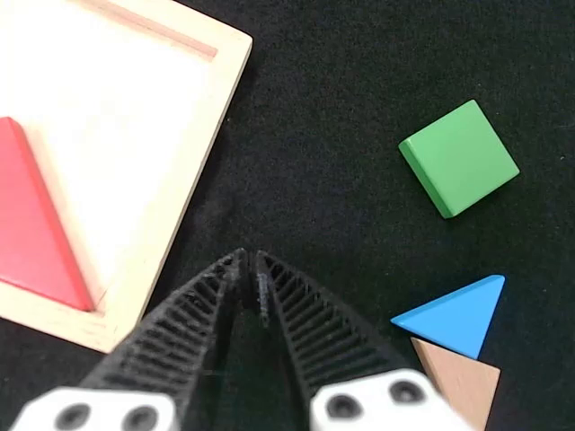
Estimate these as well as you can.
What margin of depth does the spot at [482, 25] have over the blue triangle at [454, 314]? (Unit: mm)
Approximately 29 millimetres
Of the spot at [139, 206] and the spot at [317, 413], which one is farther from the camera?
The spot at [139, 206]
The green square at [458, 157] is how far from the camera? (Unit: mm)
Approximately 162 millimetres
